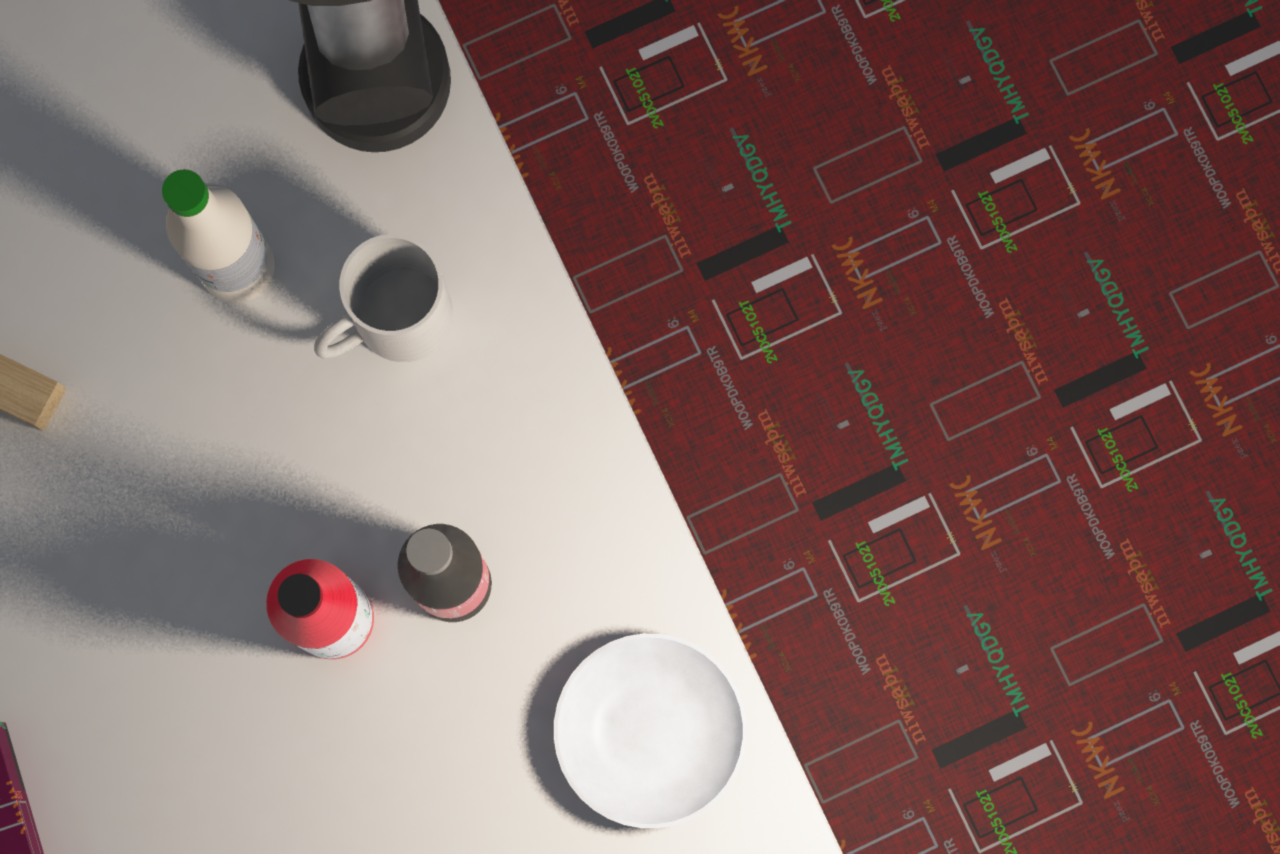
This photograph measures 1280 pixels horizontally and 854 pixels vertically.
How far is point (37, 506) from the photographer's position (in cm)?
186.9

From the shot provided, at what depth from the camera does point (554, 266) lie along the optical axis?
1902mm

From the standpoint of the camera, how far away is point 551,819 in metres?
1.83

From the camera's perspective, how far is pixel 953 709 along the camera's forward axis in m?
2.45

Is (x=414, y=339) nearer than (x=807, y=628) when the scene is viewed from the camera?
Yes

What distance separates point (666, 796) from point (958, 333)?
33.47 inches

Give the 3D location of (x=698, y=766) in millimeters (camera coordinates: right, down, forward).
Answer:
(45, 259, 1832)

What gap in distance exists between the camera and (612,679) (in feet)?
6.04

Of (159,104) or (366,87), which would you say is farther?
(159,104)

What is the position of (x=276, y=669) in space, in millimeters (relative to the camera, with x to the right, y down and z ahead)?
(-280, 187, 1849)

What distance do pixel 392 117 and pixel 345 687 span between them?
17.40 inches

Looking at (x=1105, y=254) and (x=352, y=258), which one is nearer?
(x=352, y=258)

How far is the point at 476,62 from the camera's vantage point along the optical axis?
2.56m

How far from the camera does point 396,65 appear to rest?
1.79 m

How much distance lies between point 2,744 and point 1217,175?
1.41 meters

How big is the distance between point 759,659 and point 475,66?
2.290 feet

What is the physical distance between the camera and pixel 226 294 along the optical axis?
186.6 centimetres
